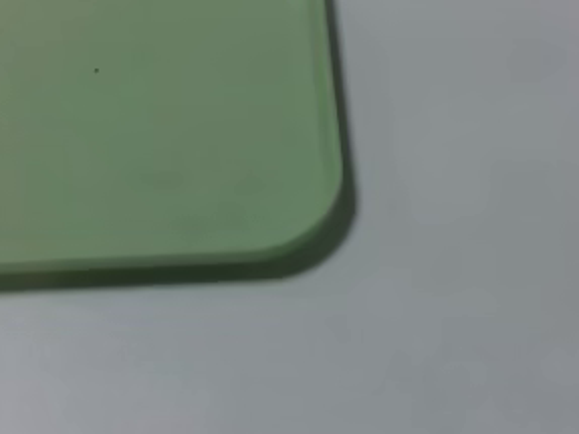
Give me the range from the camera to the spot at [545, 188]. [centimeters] 42.5
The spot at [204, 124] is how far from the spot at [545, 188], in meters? 0.122
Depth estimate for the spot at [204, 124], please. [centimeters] 43.8
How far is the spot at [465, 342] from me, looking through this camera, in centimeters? 39.5
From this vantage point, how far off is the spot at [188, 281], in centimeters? 40.6
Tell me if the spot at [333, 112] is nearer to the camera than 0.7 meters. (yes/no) Yes
